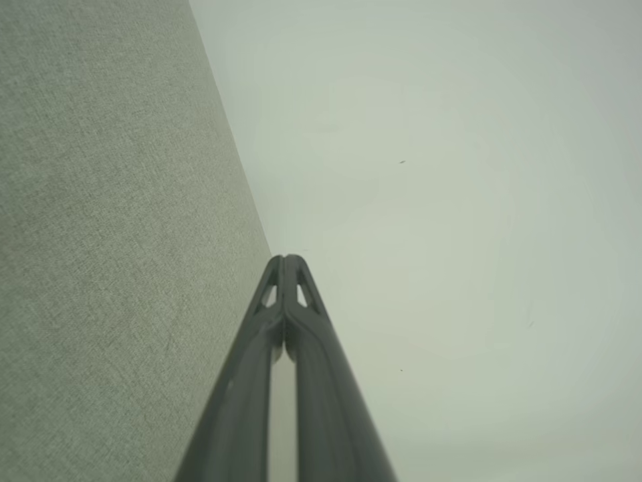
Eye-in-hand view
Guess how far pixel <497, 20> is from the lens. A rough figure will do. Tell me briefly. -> Pixel <497, 20> sits 0.49 metres from the camera.
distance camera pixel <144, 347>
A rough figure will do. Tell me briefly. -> The estimated depth of pixel <144, 347> from the camera is 0.17 metres.
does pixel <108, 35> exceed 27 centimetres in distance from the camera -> no
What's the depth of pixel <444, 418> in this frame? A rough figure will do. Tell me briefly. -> Looking through the camera, pixel <444, 418> is about 0.93 metres away.
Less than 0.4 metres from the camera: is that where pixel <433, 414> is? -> no
